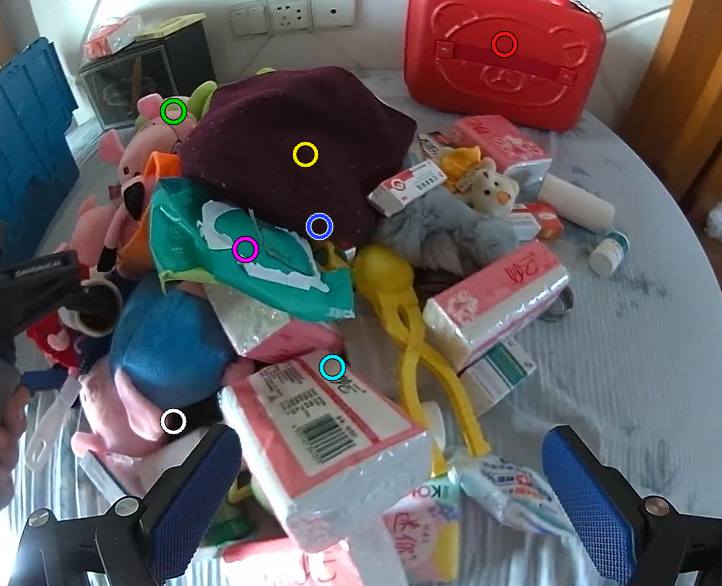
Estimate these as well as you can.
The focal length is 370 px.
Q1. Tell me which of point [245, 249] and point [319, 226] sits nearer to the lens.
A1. point [245, 249]

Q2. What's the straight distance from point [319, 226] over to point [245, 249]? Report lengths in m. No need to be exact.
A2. 0.06

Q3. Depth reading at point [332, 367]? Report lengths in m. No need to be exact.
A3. 0.22

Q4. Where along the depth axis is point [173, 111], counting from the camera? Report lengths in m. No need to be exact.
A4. 0.32

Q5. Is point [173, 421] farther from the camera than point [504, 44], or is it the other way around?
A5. point [504, 44]

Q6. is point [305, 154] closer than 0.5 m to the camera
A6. Yep.

